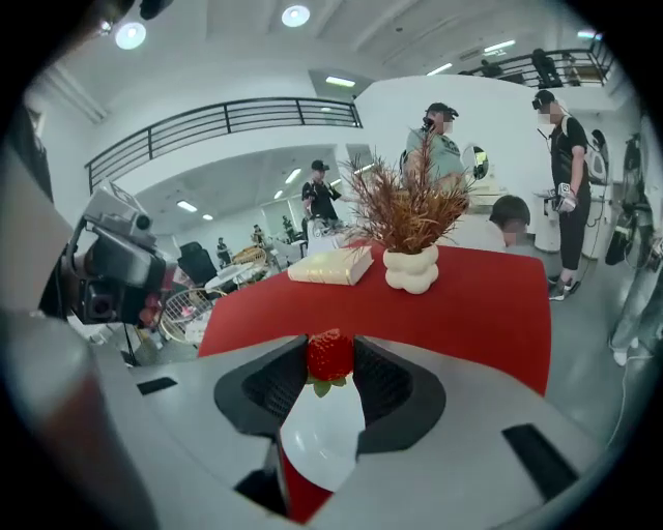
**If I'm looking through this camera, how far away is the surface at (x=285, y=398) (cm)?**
That's 7.5 centimeters.

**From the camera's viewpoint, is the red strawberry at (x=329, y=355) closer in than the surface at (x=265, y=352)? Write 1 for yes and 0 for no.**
0

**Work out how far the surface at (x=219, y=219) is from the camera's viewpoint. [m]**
The surface at (x=219, y=219) sits about 3.760 meters away.

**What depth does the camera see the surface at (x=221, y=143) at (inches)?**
Maybe 79.4 inches.

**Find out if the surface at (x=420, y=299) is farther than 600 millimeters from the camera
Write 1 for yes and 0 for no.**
0

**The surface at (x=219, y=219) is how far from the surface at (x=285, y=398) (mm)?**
Around 4997 millimeters.

